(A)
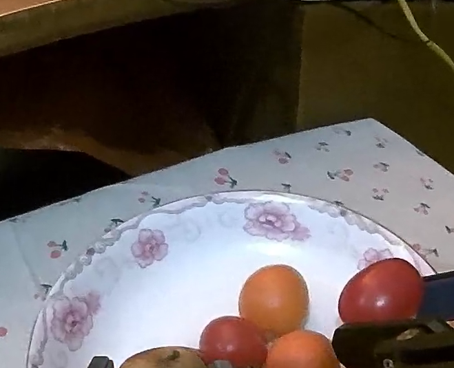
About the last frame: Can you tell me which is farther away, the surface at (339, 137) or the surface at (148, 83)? the surface at (148, 83)
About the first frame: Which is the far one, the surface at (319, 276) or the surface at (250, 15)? the surface at (250, 15)
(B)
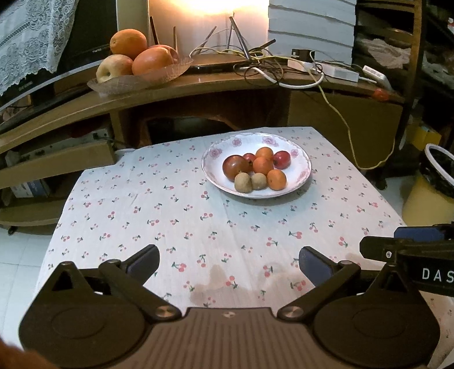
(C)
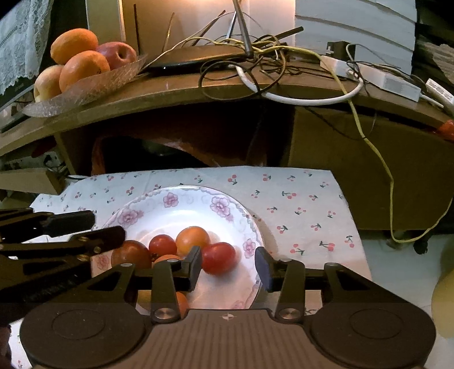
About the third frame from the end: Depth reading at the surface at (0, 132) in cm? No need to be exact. ~31 cm
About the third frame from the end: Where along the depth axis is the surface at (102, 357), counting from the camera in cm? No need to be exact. ~14 cm
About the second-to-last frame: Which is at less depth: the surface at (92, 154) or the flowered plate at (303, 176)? the flowered plate at (303, 176)
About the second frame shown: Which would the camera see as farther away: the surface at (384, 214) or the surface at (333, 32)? the surface at (333, 32)
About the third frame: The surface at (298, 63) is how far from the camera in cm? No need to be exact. ~41 cm
